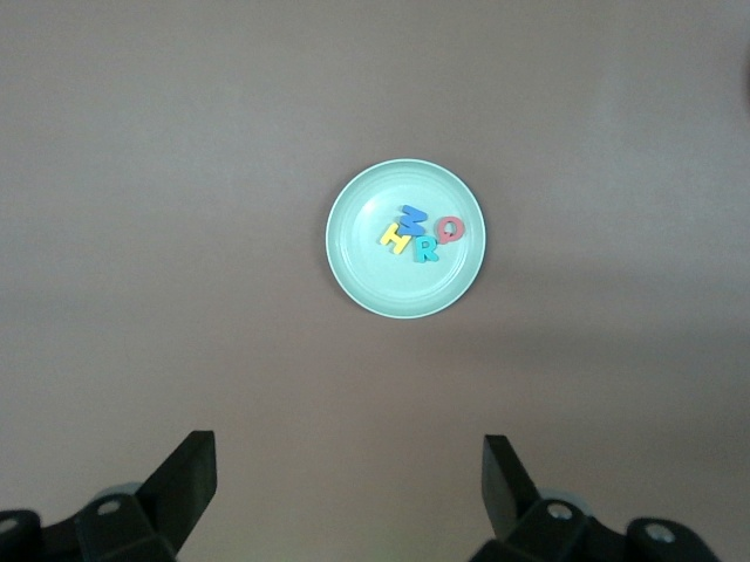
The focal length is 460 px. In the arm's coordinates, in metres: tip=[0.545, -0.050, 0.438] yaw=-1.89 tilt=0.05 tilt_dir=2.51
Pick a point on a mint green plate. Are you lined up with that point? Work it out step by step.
Mint green plate: at (394, 286)
Where the gripper would land: (376, 287)
Offset right in the picture ≈ 0.023 m
Offset up in the picture ≈ 0.001 m
Picture right, in the arm's axes = (cos(yaw), sin(yaw)) = (cos(-1.89), sin(-1.89)) = (-0.314, -0.949)
Picture up, in the arm's axes = (-sin(yaw), cos(yaw)) = (0.949, -0.314)
Move = offset right * picture right + offset up * picture up = 0.023 * (-0.314, -0.949) + 0.001 * (0.949, -0.314) = (-0.006, -0.022) m
Target = tip + move = (0.545, -0.050) + (-0.006, -0.022) = (0.539, -0.072) m
Length of the move = sqrt((-0.006)^2 + (-0.022)^2) = 0.023 m
Lined up (within 0.02 m)? 0.023 >= 0.02, so no
